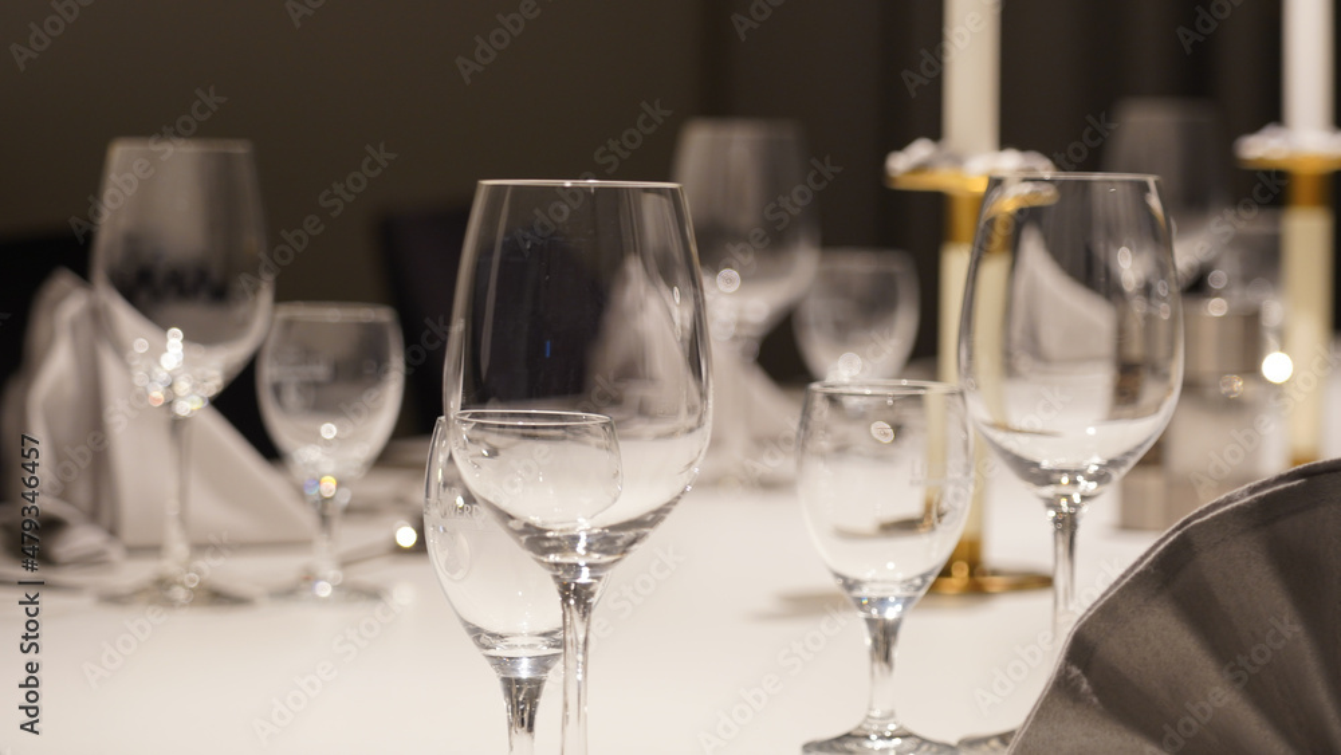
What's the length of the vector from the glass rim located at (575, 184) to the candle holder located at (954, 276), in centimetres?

Around 39.9 centimetres

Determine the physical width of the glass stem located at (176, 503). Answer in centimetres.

Around 0.9 centimetres

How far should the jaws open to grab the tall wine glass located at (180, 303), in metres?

Around 0.080 metres

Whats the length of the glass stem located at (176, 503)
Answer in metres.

Around 0.079 metres

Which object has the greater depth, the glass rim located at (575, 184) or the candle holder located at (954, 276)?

The candle holder

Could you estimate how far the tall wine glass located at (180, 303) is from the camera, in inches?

Around 46.3 inches

